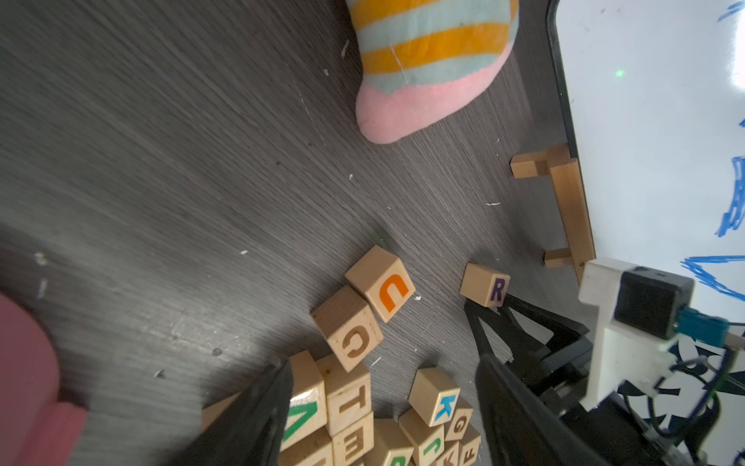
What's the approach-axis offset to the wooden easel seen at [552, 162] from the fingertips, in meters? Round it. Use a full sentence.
To be level with the wooden easel seen at [552, 162], the gripper must still advance 0.16 m.
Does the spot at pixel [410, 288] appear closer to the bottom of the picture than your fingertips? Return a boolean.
False.
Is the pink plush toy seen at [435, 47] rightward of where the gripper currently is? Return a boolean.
true
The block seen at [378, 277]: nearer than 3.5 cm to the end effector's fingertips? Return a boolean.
false
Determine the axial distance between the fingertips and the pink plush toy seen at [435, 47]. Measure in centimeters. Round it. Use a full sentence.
Only counting the approach direction, the pink plush toy seen at [435, 47] is forward of the fingertip plane by 6 cm.
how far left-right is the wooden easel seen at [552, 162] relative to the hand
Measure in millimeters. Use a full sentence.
In the left-right direction, the wooden easel seen at [552, 162] is displaced from the claw by 147 mm right.
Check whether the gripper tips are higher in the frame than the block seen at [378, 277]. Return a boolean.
False.
